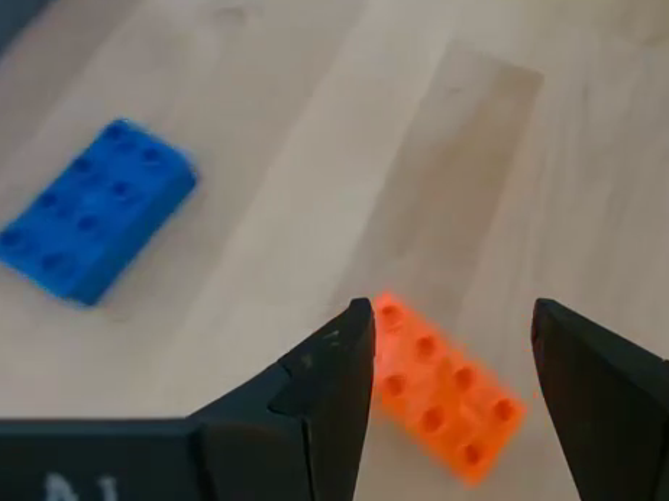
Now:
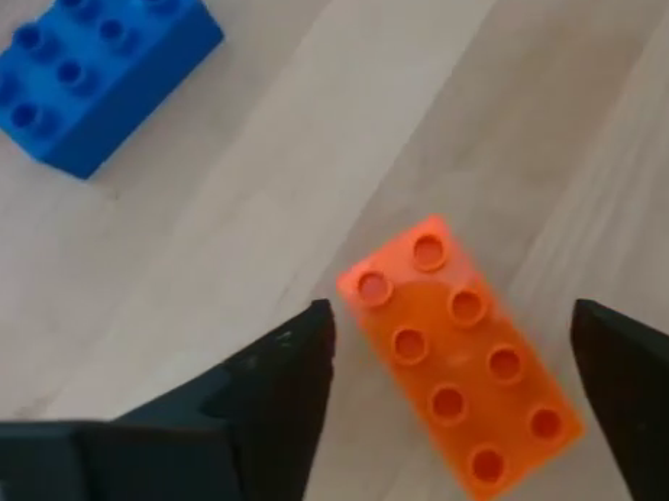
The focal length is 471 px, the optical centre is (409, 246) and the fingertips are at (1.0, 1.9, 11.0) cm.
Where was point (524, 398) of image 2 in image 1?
[485, 398]
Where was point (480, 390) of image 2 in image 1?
[452, 401]
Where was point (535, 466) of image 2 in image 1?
[502, 444]
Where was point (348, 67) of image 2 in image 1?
[303, 194]
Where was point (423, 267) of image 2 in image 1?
[389, 327]
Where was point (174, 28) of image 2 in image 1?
[168, 182]
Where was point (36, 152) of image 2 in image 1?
[62, 289]
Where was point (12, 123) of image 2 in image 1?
[38, 269]
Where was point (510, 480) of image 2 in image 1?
[489, 460]
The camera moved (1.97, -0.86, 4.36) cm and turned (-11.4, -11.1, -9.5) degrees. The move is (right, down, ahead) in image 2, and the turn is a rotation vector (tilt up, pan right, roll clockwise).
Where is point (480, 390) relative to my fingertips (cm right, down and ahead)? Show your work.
Same point in image 1: (452, 401)
Lens distortion: small
Corrected for the turn = (452, 401) rotated by (11.4, 11.1, 9.5) degrees = (524, 318)
Parallax in y = 318 - 390 = -72 px
Pixels from centre = 318 - 246 = 72 px
Depth = (focal length × move down - pixels from centre × move ahead) / parallax = (471 × (-0.86) - 72 × 4.36) / (-72) = (-405.06 - 313.92) / (-72) = -718.98 / (-72) = 10.0 cm
Right of the camera = (x - centre x) × depth / focal length = (480 - 409) × 10.0 / 471 = 1.5 cm
Down from the camera = (y - centre y) × depth / focal length = (390 - 246) × 10.0 / 471 = 3.1 cm
Offset = (right, down, depth) - fingertips = (1.5, 3.1, 10.0) - (1.0, 1.9, 11.0) = (0.5, 1.2, -1.0) cm
Would the fingertips close on that exact spot? yes
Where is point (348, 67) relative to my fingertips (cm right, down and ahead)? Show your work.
Same point in image 1: (303, 194)
Lens distortion: small
Corrected for the turn = (303, 194) rotated by (11.4, 11.1, 9.5) degrees = (411, 88)
Parallax in x = 411 - 348 = 63 px
Pixels from centre = 411 - 409 = 2 px
Depth = (focal length × move right - pixels from centre × move ahead) / parallax = (471 × 1.97 - 2 × 4.36) / 63 = (927.87 - 8.72) / 63 = 919.15 / 63 = 14.6 cm
Right of the camera = (x - centre x) × depth / focal length = (348 - 409) × 14.6 / 471 = -1.9 cm
Down from the camera = (y - centre y) × depth / focal length = (67 - 246) × 14.6 / 471 = -5.5 cm
Offset = (right, down, depth) - fingertips = (-1.9, -5.5, 14.6) - (1.0, 1.9, 11.0) = (-2.9, -7.4, 3.6) cm
Would the fingertips close on that exact spot? no
